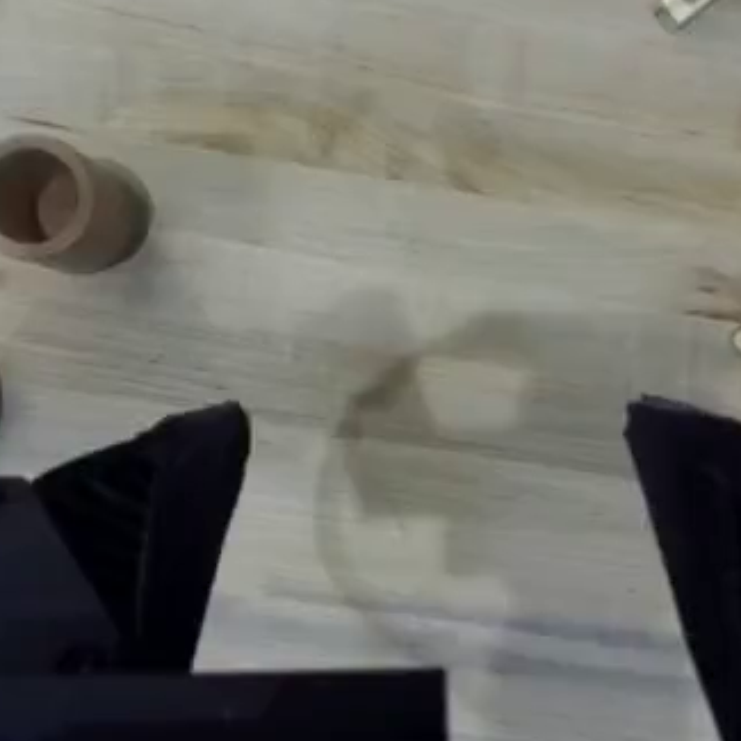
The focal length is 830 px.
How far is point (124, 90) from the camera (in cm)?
43.8
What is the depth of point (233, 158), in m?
0.439
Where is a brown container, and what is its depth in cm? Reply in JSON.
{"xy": [53, 204], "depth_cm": 42.2}
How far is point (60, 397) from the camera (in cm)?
43.5
